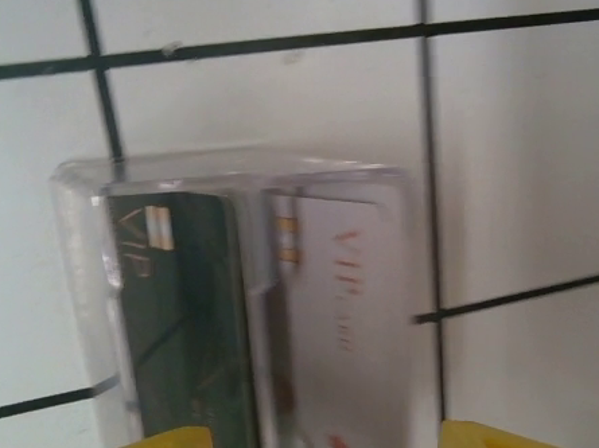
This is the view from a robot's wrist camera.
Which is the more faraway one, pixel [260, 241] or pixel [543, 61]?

pixel [543, 61]

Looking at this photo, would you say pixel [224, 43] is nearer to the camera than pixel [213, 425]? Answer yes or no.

No.

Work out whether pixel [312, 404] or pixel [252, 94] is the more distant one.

pixel [252, 94]

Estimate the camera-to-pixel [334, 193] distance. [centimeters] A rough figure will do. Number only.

12

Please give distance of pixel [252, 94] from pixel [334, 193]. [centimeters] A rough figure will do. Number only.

6

